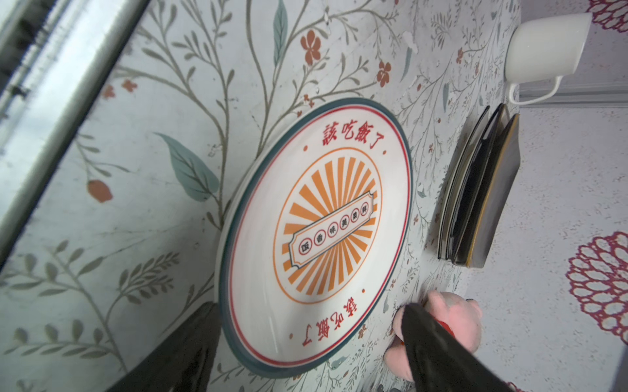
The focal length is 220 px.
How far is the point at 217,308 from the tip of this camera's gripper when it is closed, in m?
0.041

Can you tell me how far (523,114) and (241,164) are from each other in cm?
85.1

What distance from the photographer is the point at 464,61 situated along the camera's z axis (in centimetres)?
28.2

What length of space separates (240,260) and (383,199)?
13.2 cm

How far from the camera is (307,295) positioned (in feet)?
0.519

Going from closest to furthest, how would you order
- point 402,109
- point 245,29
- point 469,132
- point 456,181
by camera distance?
point 245,29
point 402,109
point 456,181
point 469,132

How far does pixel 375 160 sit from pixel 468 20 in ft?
0.773

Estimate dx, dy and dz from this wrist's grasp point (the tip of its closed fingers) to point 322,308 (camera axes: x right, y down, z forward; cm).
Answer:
(0.9, 3.6, 7.7)

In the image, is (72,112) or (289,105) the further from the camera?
(289,105)

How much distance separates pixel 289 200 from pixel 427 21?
208 mm

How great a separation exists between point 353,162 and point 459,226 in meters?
0.226

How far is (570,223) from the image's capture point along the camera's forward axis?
0.505 meters

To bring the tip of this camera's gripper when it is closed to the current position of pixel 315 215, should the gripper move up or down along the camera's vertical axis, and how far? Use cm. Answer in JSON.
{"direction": "up", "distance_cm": 3.5}

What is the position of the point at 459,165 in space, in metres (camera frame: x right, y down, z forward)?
(0.210, -0.033, 0.312)

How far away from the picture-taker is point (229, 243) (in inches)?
3.85

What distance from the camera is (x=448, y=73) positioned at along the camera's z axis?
258 mm

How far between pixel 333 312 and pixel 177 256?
127 mm

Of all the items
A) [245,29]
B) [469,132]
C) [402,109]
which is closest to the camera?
[245,29]

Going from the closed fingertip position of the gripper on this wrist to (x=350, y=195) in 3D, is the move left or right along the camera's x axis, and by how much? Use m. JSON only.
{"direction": "right", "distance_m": 0.030}

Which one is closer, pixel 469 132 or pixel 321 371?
pixel 321 371

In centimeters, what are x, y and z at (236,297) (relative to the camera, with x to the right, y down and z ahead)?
(-3.7, 4.9, 10.8)

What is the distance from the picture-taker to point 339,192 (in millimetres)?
156

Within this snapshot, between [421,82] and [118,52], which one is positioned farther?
[421,82]

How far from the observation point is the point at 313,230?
0.485 ft

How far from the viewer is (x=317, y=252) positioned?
0.508 feet

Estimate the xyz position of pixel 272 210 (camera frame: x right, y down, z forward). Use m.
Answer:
(-0.021, 0.010, 0.120)

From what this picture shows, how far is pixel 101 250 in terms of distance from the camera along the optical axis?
3.38 inches
